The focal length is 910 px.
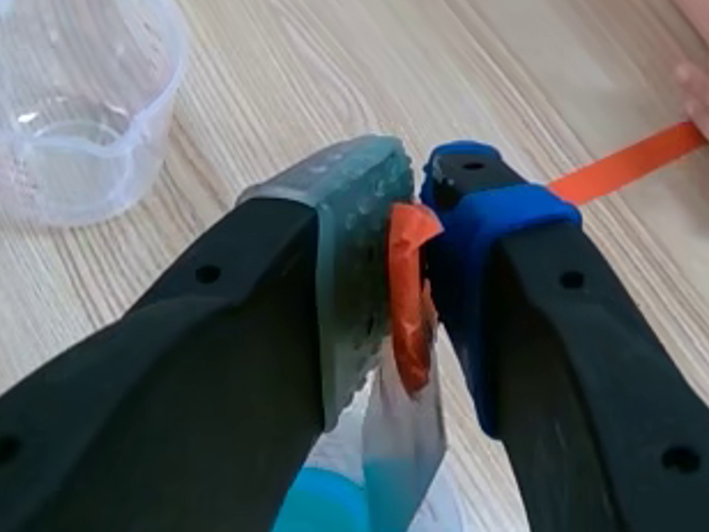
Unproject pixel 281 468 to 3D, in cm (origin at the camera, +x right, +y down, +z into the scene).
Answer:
(-0.8, 2.2, 10.6)

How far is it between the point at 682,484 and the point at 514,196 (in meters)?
0.05

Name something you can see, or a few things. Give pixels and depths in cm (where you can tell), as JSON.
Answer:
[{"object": "sheet", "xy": [401, 447]}, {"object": "orange clip", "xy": [410, 293], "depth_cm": 11.3}]

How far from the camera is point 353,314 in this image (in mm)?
117

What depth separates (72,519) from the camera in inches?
2.71

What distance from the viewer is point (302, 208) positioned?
10.5cm

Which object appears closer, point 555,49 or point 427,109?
point 427,109

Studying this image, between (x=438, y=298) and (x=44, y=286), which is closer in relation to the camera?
(x=438, y=298)

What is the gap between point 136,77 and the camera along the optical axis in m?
0.43

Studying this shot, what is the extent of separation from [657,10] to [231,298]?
1.809ft

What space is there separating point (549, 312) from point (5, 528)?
0.05 metres

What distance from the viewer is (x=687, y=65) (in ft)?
1.63

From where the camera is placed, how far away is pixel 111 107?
45.0cm

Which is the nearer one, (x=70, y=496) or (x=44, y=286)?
(x=70, y=496)

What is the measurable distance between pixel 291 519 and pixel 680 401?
308 millimetres

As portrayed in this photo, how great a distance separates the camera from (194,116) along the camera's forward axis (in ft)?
1.50

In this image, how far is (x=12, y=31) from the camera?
1.296ft

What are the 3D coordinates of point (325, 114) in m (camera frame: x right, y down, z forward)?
(-0.015, -0.080, 0.475)
